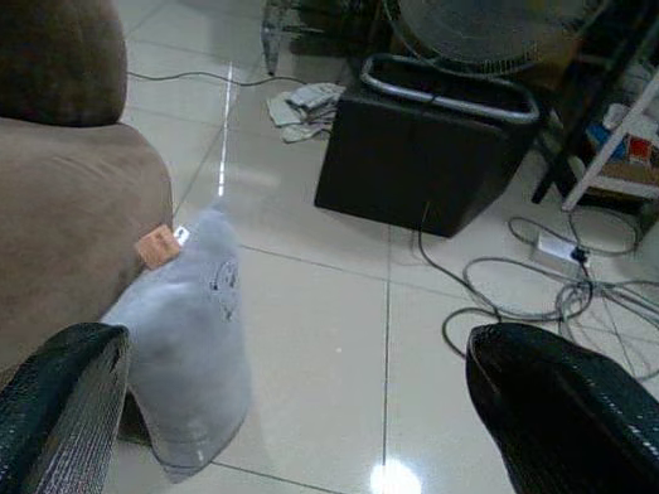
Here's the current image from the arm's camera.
the orange tag near (156, 248) - width ... 0.04 m.
estimated depth of the orange tag near (156, 248) ... 0.61 m.
